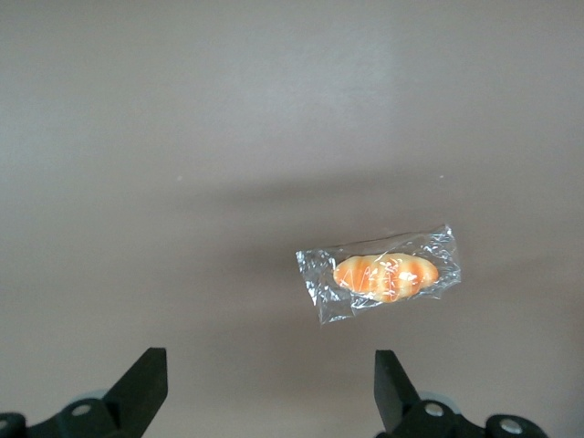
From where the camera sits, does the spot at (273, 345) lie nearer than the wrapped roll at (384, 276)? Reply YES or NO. NO
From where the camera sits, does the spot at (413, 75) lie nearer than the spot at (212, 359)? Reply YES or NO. YES
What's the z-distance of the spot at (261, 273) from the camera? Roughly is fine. 482 mm from the camera.
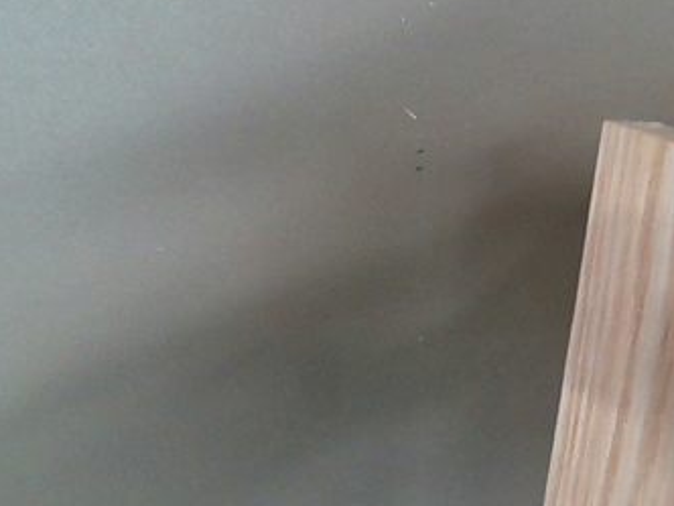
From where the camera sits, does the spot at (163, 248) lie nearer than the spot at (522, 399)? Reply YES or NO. YES
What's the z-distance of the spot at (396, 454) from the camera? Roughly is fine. 384 mm from the camera.
